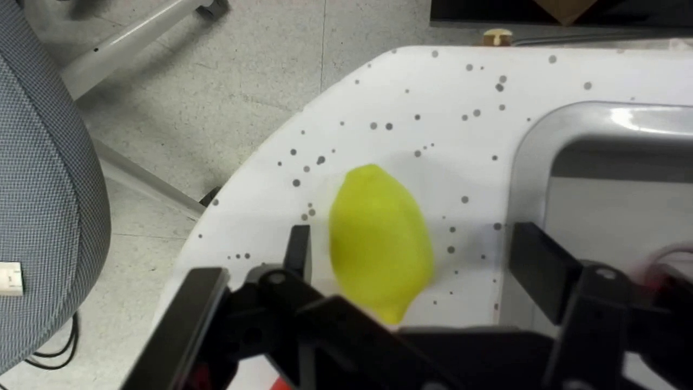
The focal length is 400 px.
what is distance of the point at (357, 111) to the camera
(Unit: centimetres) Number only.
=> 15.9
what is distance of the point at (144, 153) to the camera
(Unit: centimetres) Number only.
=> 74.3
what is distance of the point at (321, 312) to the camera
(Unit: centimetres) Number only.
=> 9.3
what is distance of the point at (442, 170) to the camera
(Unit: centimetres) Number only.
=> 15.9
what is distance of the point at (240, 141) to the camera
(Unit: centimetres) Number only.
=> 72.5
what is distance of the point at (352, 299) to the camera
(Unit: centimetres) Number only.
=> 13.8
